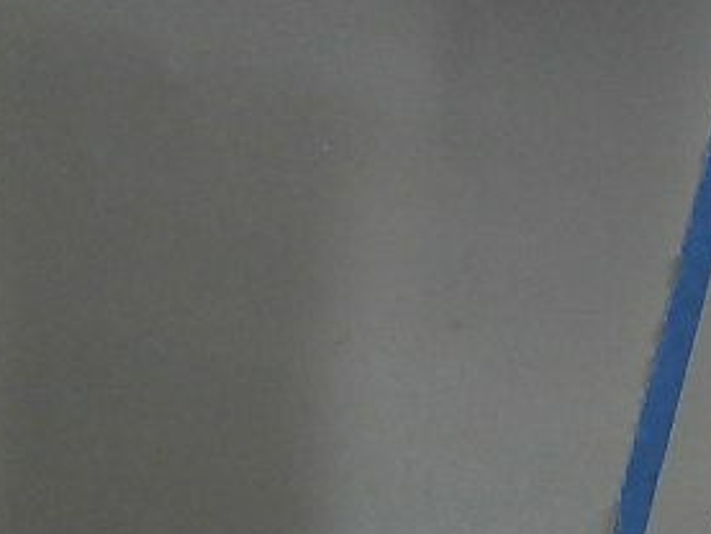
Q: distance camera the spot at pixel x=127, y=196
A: 13.6 in, roughly.
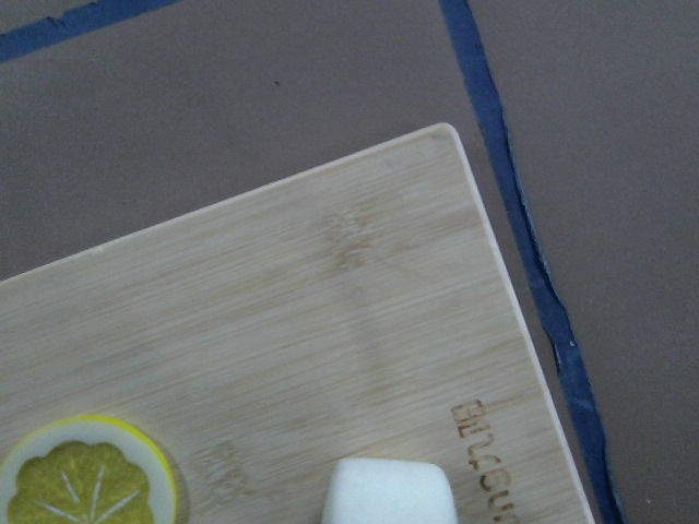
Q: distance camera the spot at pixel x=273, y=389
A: 6.3 in, roughly.
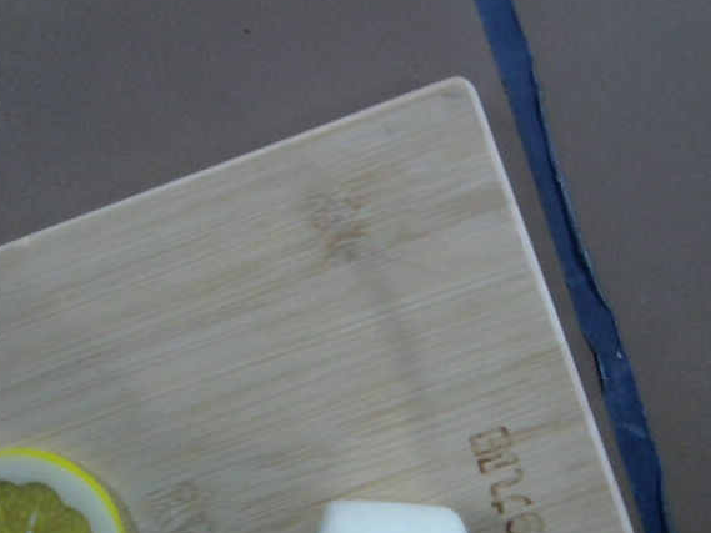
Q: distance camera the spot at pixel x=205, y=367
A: 5.7 in, roughly.
